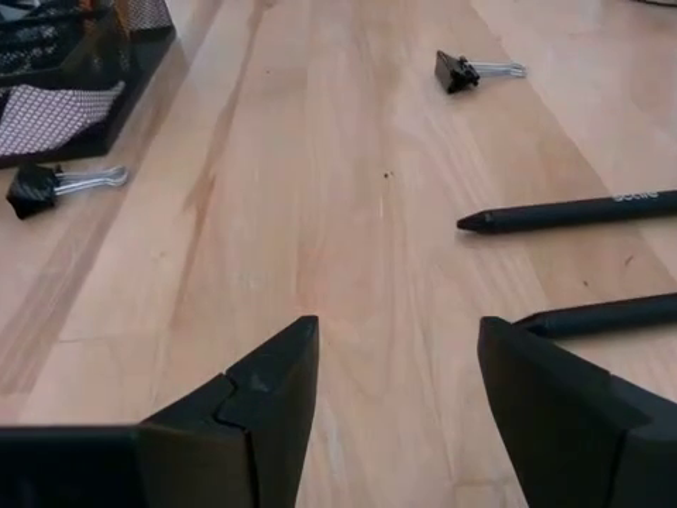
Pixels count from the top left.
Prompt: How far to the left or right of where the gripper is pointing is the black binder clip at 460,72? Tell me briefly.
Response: That's 5.4 cm right.

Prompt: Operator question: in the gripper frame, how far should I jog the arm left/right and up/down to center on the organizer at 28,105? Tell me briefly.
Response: Go 22.5 cm left and 4.5 cm up.

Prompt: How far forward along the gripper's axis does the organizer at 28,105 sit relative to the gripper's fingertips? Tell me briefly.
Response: Around 21.6 cm forward.

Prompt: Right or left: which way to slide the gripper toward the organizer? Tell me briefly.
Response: Left, that's it.

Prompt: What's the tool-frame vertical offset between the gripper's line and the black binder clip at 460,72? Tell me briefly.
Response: The black binder clip at 460,72 is 6.3 cm up.

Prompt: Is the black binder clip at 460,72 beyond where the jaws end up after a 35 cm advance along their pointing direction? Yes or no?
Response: No.

